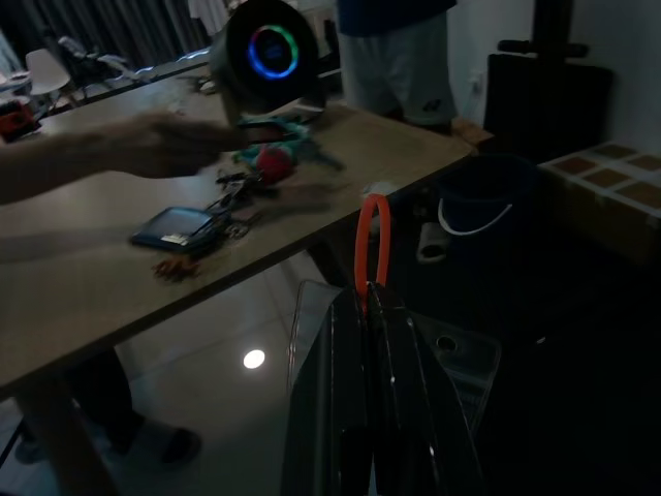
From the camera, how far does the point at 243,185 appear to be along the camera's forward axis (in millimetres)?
479

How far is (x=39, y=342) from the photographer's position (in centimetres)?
33.4

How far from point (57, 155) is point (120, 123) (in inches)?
2.72

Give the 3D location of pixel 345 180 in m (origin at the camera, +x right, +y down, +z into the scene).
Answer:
(0.017, -0.074, 0.456)

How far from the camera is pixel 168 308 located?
33.9cm

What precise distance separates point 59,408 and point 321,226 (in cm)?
38.8

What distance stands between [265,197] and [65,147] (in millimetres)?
199

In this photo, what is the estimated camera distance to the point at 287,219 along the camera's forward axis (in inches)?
16.24

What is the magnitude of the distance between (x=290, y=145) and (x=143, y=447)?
0.897 metres

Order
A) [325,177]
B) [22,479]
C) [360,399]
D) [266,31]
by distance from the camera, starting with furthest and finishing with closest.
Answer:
[22,479] > [266,31] > [325,177] > [360,399]

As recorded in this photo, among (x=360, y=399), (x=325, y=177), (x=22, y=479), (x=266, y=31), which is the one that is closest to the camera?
(x=360, y=399)

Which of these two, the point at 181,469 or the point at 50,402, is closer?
the point at 50,402

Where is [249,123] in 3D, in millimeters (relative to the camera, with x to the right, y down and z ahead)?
(-107, -165, 550)

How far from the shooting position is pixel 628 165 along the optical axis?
1.117 m

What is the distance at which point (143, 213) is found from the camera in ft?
1.652

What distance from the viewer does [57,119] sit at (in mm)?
1137

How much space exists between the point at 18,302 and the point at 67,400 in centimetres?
17.3

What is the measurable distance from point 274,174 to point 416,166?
16.5 cm

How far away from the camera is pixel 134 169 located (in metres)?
0.406

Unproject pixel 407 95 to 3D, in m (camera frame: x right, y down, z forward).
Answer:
(0.218, -0.429, 1.167)

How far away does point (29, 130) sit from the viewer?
3.347 ft

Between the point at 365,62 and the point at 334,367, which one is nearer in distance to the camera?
the point at 334,367

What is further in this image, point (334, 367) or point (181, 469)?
point (181, 469)
